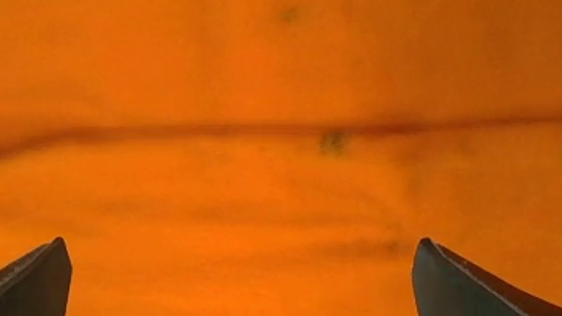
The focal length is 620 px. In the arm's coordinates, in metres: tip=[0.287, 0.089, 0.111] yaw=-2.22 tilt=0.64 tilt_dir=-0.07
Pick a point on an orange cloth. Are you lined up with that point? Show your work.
Orange cloth: pixel (247, 43)
Going straight down, the gripper lands at: (336, 146)
Gap right in the picture ≈ -0.036 m
Gap up in the picture ≈ 0.038 m
Picture right, in the arm's axes = (cos(yaw), sin(yaw)) = (cos(-2.22), sin(-2.22)) = (-0.605, -0.797)
Picture up, in the arm's axes = (-sin(yaw), cos(yaw)) = (0.797, -0.605)
Move = gap right × picture right + gap up × picture up = -0.036 × (-0.605, -0.797) + 0.038 × (0.797, -0.605) = (0.052, 0.006) m
Goal = tip + move = (0.287, 0.089) + (0.052, 0.006) = (0.339, 0.095) m
Length of the move = √(0.052² + 0.006²) = 0.052 m
Lined up (within 0.02 m)? 0.052 ≥ 0.02, so no
